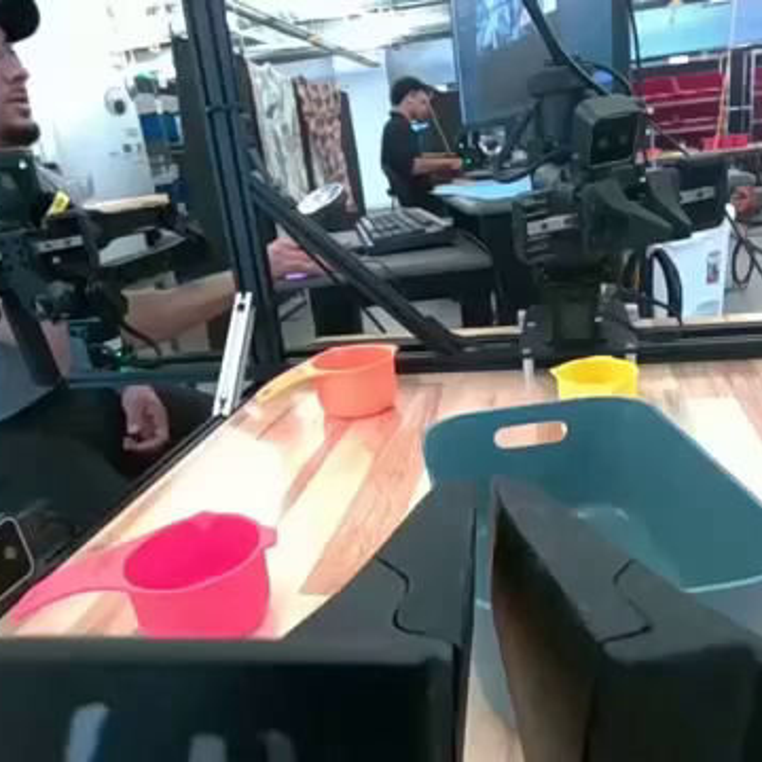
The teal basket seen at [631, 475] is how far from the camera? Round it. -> 44 centimeters or so.
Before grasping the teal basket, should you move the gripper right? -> yes
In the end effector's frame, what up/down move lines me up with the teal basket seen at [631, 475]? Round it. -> You'd move 15 centimeters down.
